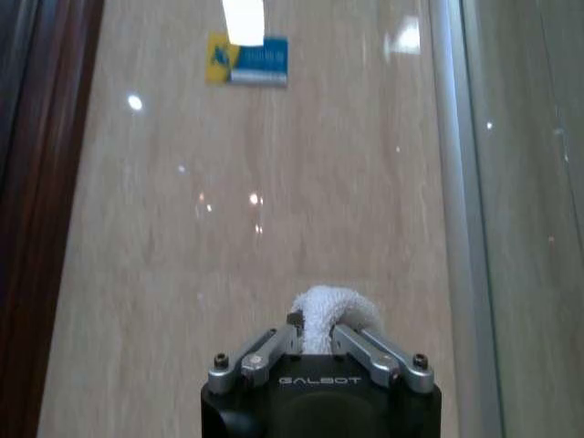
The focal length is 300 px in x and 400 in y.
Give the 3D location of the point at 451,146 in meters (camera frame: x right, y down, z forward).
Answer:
(0.213, -0.080, 0.411)

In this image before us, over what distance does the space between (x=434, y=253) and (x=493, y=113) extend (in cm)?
18.2

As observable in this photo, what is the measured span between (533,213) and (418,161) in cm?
17.3

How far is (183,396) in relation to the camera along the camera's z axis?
0.346m

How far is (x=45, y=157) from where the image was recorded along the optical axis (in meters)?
0.372

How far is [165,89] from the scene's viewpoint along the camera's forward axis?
41.7 cm

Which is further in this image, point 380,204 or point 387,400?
point 380,204

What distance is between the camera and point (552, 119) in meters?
0.454

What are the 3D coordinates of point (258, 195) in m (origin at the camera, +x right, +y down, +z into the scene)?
(-0.051, -0.028, 0.397)

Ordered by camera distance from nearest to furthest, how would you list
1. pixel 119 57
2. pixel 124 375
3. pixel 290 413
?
pixel 290 413 → pixel 124 375 → pixel 119 57

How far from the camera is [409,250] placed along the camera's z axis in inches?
15.56

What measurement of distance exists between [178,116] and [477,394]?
460 mm

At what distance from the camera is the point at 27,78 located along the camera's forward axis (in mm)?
402

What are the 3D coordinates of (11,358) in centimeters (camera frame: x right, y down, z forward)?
(-31.6, 11.2, 32.8)

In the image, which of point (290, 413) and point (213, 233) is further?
point (213, 233)

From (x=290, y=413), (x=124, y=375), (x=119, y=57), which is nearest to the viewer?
(x=290, y=413)

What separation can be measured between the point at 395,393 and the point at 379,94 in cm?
37.8

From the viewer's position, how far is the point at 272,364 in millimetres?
138

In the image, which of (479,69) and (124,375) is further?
(479,69)

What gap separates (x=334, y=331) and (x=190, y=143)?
1.041ft

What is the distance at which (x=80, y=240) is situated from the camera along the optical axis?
372 millimetres

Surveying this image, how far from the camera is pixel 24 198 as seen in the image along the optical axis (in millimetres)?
362

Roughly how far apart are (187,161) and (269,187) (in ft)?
0.373
